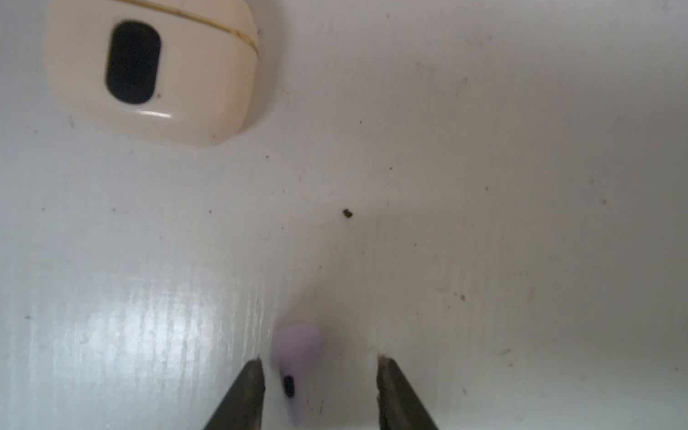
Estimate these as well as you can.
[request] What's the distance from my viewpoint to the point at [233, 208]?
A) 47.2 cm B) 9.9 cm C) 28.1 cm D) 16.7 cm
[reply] B
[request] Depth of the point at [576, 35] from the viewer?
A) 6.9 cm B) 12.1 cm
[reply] B
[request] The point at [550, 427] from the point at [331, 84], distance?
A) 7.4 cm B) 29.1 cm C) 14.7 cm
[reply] C
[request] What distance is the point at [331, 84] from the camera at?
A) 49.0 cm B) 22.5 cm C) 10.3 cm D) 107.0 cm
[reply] C
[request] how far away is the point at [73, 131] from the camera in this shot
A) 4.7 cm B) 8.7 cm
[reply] B
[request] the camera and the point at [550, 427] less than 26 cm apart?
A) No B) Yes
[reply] B
